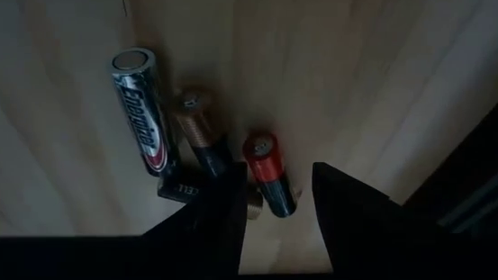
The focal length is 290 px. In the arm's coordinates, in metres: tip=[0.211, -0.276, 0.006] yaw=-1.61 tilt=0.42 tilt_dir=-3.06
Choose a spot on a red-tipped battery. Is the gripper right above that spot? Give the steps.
Red-tipped battery: pixel (262, 154)
Spot straight below the gripper: (275, 159)
Gap right in the image ≈ -0.005 m
Gap up in the image ≈ 0.003 m
Image right, in the arm's axes = (cos(yaw), sin(yaw)) = (cos(-1.61), sin(-1.61)) = (-0.039, -0.999)
Image up, in the arm's axes = (-sin(yaw), cos(yaw)) = (0.999, -0.039)
Move = gap right · image right + gap up · image up = -0.005 · (-0.039, -0.999) + 0.003 · (0.999, -0.039) = (0.003, 0.005) m
Target = tip + move = (0.211, -0.276) + (0.003, 0.005) = (0.214, -0.271) m
Length of the move = √(0.003² + 0.005²) = 0.006 m
Lined up (within 0.02 m)? 0.006 < 0.02, so yes
